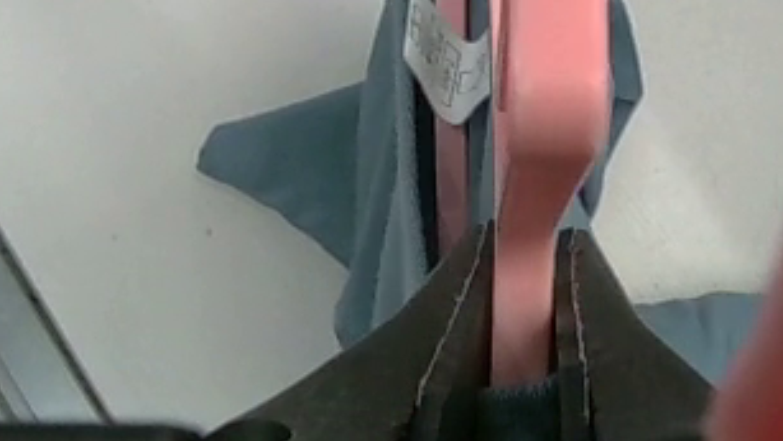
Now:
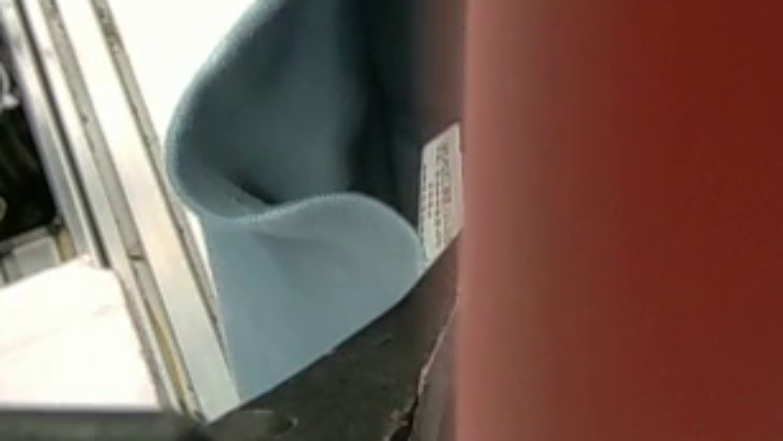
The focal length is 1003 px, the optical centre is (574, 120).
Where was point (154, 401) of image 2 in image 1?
out of view
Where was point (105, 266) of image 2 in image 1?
out of view
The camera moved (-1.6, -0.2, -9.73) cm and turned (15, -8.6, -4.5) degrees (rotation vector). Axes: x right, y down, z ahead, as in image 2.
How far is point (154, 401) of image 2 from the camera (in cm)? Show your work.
Match in image 1: out of view, so can't triangulate
Depth by eye ≈ 51.0 cm
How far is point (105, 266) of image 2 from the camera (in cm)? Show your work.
Match in image 1: out of view, so can't triangulate
Depth by eye ≈ 56.0 cm
